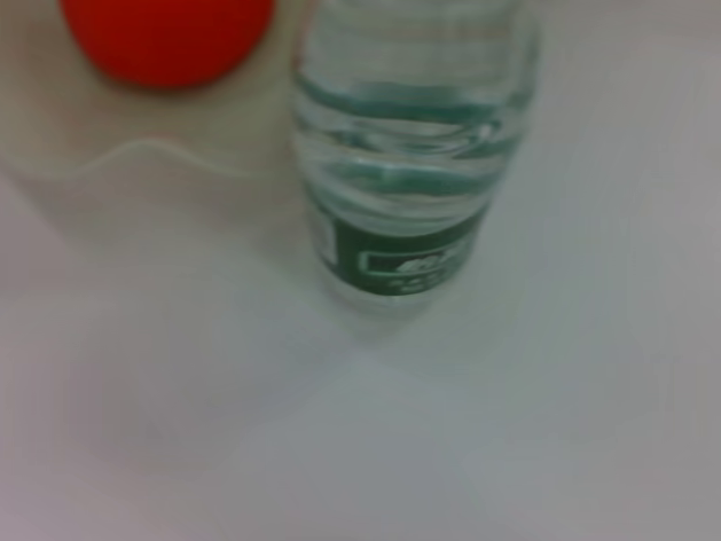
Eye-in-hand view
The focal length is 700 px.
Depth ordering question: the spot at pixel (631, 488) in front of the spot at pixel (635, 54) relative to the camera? Yes.
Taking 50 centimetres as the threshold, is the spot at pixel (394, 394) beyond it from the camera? No.
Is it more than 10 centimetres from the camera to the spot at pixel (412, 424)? Yes.
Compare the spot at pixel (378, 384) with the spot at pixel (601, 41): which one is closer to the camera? The spot at pixel (378, 384).
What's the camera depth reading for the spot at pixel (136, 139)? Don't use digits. Twenty-nine centimetres.
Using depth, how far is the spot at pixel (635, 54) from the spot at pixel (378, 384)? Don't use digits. Eighteen centimetres.
